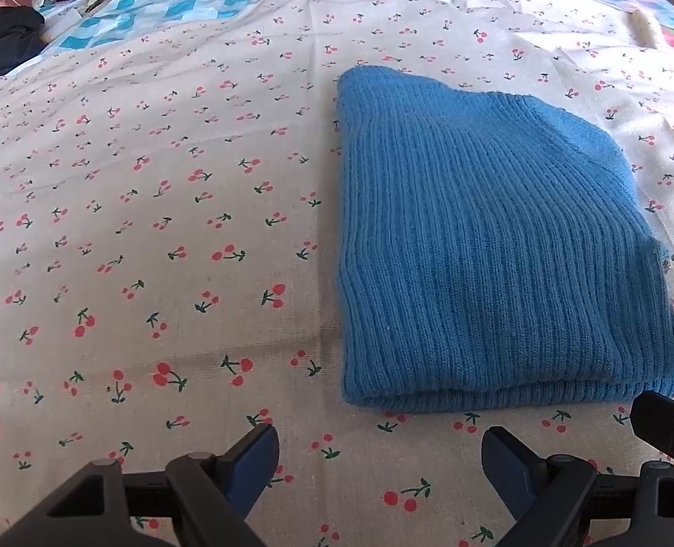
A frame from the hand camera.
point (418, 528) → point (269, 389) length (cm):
9.0
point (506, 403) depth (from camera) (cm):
17.0
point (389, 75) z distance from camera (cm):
29.9
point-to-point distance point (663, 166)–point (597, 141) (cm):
7.4
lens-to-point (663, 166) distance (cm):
25.9
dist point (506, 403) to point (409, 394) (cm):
4.2
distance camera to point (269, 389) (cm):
19.4
